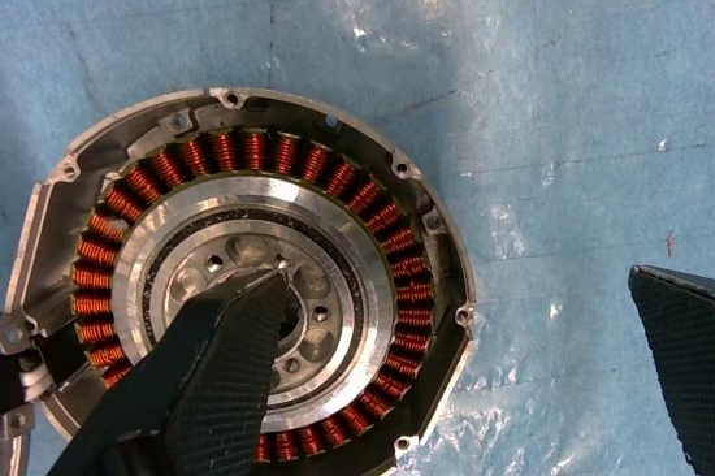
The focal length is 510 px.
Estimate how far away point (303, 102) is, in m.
0.10
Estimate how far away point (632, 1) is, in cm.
12.0
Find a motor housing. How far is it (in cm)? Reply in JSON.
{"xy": [442, 293], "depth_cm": 11.9}
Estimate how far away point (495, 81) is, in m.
0.12
